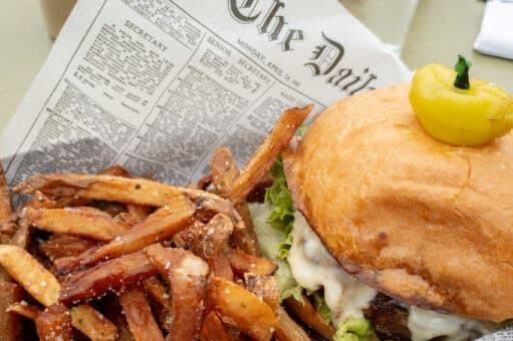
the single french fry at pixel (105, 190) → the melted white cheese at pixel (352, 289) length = 10.7 centimetres
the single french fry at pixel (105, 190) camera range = 35.2 centimetres
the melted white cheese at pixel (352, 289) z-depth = 35.4 centimetres
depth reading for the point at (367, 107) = 36.6 centimetres
